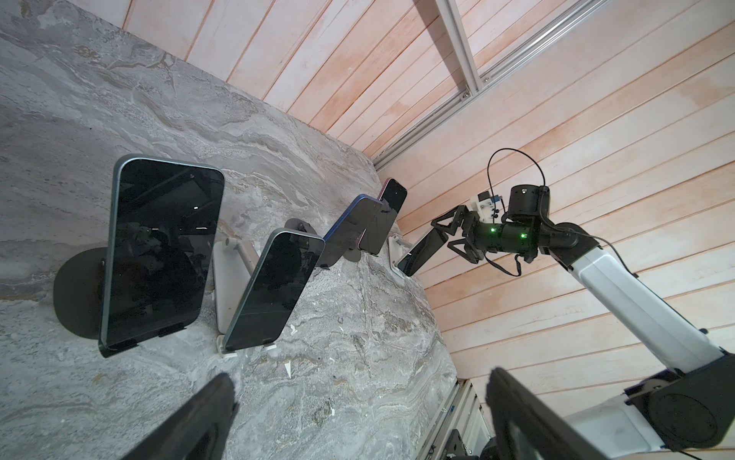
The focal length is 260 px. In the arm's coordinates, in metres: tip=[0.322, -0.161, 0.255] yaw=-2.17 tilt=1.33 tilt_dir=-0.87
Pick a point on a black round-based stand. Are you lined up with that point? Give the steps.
Black round-based stand: at (80, 276)
Where the gripper would land if lowered vertically: (144, 450)
Offset right in the picture ≈ -0.104 m
Offset up in the picture ≈ 0.107 m
Picture right, in the arm's axes = (cos(yaw), sin(yaw)) = (cos(-2.17), sin(-2.17)) = (-0.564, -0.826)
Picture up, in the arm's axes = (-sin(yaw), cos(yaw)) = (0.826, -0.564)
Move = offset right · picture right + offset up · picture up = -0.104 · (-0.564, -0.826) + 0.107 · (0.826, -0.564) = (0.147, 0.026) m
Goal = tip + move = (0.322, -0.161) + (0.147, 0.026) = (0.469, -0.135) m
Length of the move = √(0.147² + 0.026²) = 0.149 m
Lined up (within 0.02 m)? 0.149 ≥ 0.02, so no
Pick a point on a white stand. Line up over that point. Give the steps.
White stand: at (236, 256)
Where the gripper would land if lowered vertically: (144, 450)
Offset right in the picture ≈ 0.009 m
Offset up in the picture ≈ 0.190 m
Picture right, in the arm's axes = (cos(yaw), sin(yaw)) = (cos(-2.17), sin(-2.17)) = (-0.564, -0.826)
Picture up, in the arm's axes = (-sin(yaw), cos(yaw)) = (0.826, -0.564)
Move = offset right · picture right + offset up · picture up = 0.009 · (-0.564, -0.826) + 0.190 · (0.826, -0.564) = (0.152, -0.115) m
Goal = tip + move = (0.322, -0.161) + (0.152, -0.115) = (0.474, -0.276) m
Length of the move = √(0.152² + (-0.115)²) = 0.191 m
Already lined up (within 0.02 m)? 0.191 ≥ 0.02, so no
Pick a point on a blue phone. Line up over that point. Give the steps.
Blue phone: at (358, 214)
Where the gripper would land if lowered vertically: (144, 450)
Offset right in the picture ≈ 0.120 m
Offset up in the picture ≈ 0.262 m
Picture right, in the arm's axes = (cos(yaw), sin(yaw)) = (cos(-2.17), sin(-2.17)) = (-0.564, -0.826)
Picture up, in the arm's axes = (-sin(yaw), cos(yaw)) = (0.826, -0.564)
Move = offset right · picture right + offset up · picture up = 0.120 · (-0.564, -0.826) + 0.262 · (0.826, -0.564) = (0.149, -0.247) m
Goal = tip + move = (0.322, -0.161) + (0.149, -0.247) = (0.471, -0.408) m
Length of the move = √(0.149² + (-0.247)²) = 0.288 m
Already lined up (within 0.02 m)? 0.288 ≥ 0.02, so no
